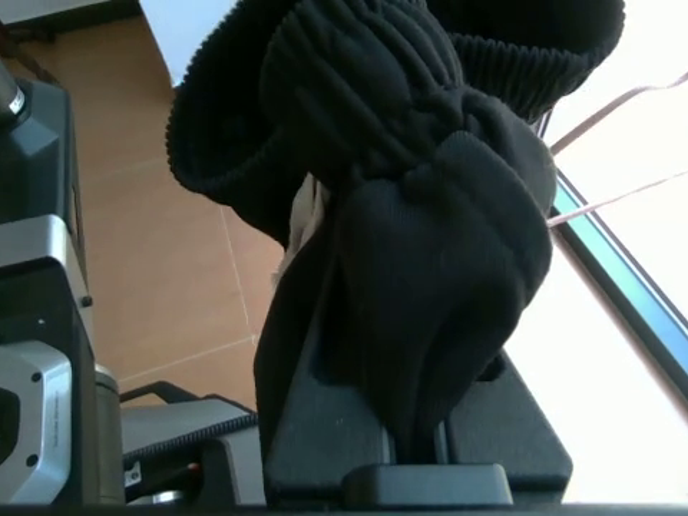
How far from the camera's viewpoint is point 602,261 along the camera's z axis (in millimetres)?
1223

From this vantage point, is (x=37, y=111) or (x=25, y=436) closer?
(x=25, y=436)

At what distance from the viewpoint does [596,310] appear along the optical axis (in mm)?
1192

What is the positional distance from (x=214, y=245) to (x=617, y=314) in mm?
1132

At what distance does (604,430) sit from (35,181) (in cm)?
117.5

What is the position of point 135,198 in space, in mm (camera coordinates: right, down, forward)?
(-680, -195, 1523)

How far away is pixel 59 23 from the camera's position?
6.939 feet

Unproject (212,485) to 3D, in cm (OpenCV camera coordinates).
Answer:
(-23.1, 40.3, 81.9)

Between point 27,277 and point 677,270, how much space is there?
142.7cm

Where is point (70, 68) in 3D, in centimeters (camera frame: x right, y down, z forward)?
(-118.4, -82.6, 201.4)

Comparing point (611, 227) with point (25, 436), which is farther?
point (611, 227)

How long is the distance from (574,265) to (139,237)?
1277mm

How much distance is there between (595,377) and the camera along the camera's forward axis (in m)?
1.106

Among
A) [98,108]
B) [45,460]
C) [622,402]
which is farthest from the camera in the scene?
[98,108]

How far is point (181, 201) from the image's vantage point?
59.05 inches

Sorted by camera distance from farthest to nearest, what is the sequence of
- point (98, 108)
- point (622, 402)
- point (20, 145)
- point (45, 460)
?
point (98, 108), point (622, 402), point (20, 145), point (45, 460)

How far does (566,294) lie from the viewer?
1224 mm

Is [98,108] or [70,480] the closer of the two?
[70,480]

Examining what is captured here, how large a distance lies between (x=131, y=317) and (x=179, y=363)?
21.0 centimetres

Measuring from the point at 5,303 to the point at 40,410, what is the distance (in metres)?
0.112

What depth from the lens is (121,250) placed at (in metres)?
1.404

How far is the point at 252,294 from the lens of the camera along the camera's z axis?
128.4 centimetres

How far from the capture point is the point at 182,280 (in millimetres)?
1330
